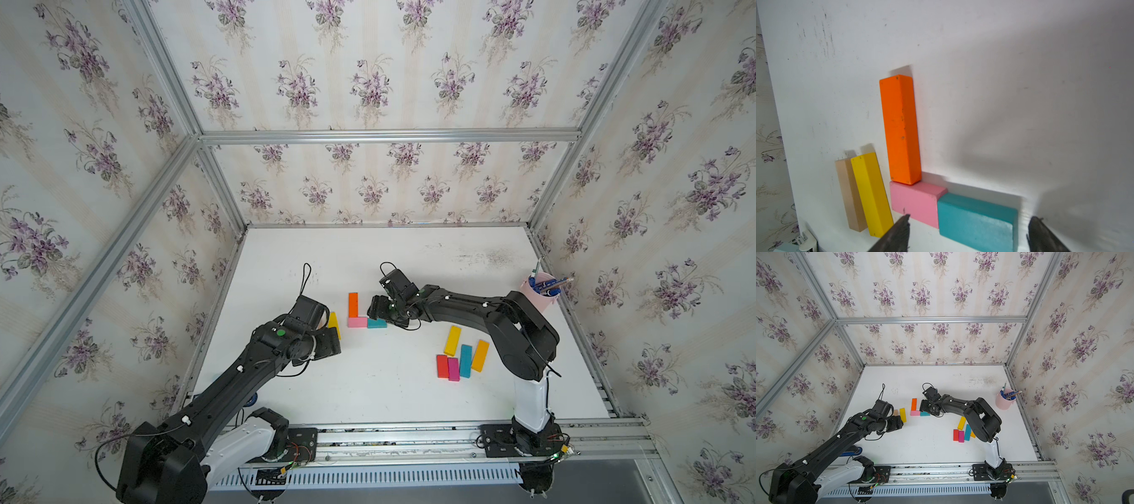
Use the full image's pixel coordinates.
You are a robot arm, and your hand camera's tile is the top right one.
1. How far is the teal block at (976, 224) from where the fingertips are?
My estimate: 11 millimeters.
